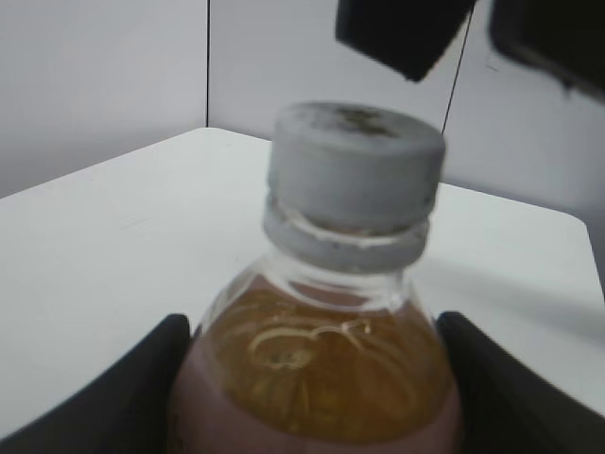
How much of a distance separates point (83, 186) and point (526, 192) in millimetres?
488

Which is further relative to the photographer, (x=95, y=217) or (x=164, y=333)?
(x=95, y=217)

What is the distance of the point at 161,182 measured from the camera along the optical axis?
1.640ft

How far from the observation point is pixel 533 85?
1.655 feet

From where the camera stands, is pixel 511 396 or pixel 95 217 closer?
pixel 511 396

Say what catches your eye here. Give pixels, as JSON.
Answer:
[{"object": "cap", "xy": [354, 165]}]

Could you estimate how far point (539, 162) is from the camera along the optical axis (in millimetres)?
532

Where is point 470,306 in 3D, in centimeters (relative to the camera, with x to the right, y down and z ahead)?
(13.1, 7.4, 36.4)

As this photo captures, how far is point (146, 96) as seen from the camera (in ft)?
2.014

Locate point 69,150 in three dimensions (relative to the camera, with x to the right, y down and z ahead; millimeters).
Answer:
(-276, -72, 555)

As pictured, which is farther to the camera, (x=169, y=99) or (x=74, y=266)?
(x=169, y=99)

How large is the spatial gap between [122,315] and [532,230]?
15.98 inches

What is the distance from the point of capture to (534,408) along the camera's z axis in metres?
0.077

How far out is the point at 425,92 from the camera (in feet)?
1.803

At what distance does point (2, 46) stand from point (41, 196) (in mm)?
153

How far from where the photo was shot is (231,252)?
15.59 inches

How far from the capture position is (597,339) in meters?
0.348

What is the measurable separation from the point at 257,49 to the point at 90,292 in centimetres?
40.5
